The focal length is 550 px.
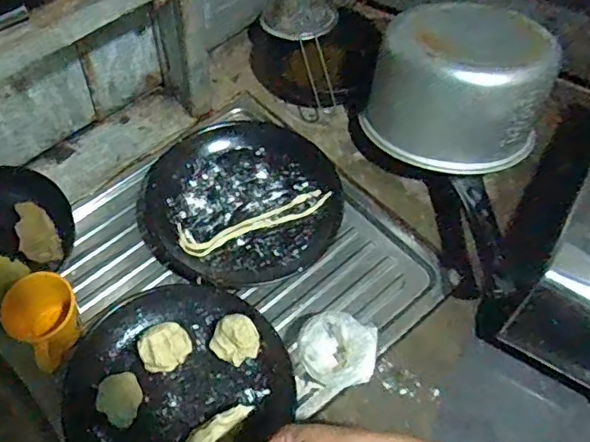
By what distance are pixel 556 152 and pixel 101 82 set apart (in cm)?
64.4

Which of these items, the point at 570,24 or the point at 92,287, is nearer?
the point at 92,287

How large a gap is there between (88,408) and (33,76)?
414mm

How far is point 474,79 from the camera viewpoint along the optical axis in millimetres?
680

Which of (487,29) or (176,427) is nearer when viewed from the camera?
(176,427)

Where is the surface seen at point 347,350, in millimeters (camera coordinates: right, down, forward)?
(58, 150, 645)

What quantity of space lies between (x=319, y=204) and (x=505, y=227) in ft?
0.74

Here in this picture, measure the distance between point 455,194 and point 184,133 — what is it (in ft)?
1.28

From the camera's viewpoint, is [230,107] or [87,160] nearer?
[87,160]

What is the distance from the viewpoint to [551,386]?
2.234 feet

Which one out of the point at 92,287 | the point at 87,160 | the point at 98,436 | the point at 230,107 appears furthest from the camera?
the point at 230,107

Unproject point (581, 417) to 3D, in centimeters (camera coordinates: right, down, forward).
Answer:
(32.1, 22.7, 67.7)

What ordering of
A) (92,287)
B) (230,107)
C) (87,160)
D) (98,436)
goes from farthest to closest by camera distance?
1. (230,107)
2. (87,160)
3. (92,287)
4. (98,436)

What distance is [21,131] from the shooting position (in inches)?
27.49

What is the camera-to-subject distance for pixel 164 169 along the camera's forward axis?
770 mm

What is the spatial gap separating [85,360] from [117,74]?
0.41 metres

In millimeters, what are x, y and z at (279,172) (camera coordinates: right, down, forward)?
(-26, -68, 789)

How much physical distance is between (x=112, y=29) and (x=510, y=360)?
2.117 ft

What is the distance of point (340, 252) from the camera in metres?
0.74

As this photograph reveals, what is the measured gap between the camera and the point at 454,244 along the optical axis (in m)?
0.74

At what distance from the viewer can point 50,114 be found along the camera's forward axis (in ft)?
2.35

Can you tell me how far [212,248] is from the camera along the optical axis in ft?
2.35

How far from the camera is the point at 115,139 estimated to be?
2.608 ft
